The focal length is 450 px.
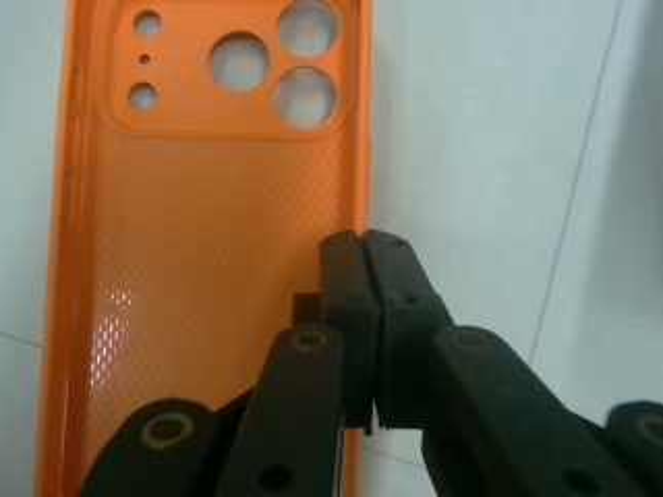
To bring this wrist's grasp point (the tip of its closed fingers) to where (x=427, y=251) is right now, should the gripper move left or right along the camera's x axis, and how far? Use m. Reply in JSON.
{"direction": "right", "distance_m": 0.021}

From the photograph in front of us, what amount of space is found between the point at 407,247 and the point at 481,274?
42mm

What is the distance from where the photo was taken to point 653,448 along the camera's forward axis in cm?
5.3

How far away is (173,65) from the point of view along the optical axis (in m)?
0.11

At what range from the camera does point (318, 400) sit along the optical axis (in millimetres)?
58

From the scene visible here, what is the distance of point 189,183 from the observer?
4.16 inches

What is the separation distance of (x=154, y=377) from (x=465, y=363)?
71 mm

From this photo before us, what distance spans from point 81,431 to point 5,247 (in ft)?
0.18

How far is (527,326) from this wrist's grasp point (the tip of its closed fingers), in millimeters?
53

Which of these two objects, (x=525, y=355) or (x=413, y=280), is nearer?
(x=413, y=280)

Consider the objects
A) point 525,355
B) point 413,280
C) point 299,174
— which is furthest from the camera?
point 525,355

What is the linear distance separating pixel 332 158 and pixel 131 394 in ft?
0.24

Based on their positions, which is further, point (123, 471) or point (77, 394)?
point (77, 394)

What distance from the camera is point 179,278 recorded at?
103 mm

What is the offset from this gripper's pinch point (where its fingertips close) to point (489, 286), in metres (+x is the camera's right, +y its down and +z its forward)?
(0.039, 0.002, 0.016)

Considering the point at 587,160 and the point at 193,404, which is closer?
the point at 193,404

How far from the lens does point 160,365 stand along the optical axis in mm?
102

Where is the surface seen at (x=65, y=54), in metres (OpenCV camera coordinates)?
(-0.061, -0.044, 0.100)

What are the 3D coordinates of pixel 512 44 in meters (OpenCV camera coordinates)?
(0.054, -0.061, 0.136)

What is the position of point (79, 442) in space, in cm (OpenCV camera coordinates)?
(-5.8, 4.5, 10.1)

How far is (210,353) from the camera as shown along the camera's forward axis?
10.2cm

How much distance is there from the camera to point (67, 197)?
10.1 centimetres

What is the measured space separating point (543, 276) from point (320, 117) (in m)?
0.08

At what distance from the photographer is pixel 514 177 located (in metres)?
0.13

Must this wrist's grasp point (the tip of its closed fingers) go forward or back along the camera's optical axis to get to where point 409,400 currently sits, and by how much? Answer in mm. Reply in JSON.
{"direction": "back", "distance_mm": 36}

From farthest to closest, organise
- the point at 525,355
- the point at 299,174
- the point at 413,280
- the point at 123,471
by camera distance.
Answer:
the point at 525,355 > the point at 299,174 > the point at 413,280 > the point at 123,471

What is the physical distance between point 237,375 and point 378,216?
0.06 m
